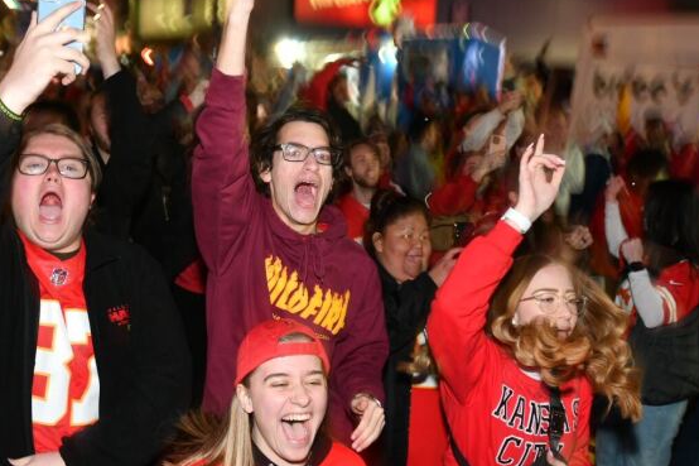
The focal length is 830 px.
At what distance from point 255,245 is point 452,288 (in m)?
0.71

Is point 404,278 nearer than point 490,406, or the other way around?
point 490,406

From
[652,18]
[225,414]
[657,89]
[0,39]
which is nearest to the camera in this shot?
[225,414]

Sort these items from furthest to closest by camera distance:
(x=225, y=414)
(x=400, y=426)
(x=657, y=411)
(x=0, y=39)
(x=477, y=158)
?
(x=0, y=39) → (x=477, y=158) → (x=657, y=411) → (x=400, y=426) → (x=225, y=414)

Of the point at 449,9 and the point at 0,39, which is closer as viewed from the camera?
the point at 449,9

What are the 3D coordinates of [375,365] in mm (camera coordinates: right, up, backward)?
(97, -502, -3156)

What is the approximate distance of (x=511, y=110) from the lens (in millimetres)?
7144

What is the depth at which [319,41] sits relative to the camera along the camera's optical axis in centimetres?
2486

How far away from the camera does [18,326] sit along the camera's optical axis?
2.33m

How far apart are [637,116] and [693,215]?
32.6 feet

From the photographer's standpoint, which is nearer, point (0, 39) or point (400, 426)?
point (400, 426)

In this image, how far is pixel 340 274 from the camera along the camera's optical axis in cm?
311

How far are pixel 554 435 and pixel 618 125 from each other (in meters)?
11.9

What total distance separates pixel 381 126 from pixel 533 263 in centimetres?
672

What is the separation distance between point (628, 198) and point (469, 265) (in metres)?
2.95

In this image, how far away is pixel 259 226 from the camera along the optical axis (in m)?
2.98

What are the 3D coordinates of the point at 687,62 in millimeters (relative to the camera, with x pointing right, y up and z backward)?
(6352, 3204, -16522)

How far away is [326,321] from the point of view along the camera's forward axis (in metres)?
3.05

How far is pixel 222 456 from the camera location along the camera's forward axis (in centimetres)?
238

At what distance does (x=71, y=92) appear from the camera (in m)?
9.85

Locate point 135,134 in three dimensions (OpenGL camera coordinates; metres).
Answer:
(-0.97, 0.45, -3.75)

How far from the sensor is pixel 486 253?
270 centimetres

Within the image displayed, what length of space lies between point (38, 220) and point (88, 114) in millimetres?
3497
